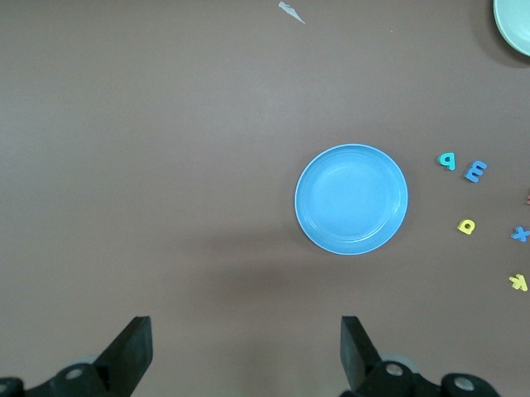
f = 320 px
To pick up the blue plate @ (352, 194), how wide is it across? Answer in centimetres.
19.6
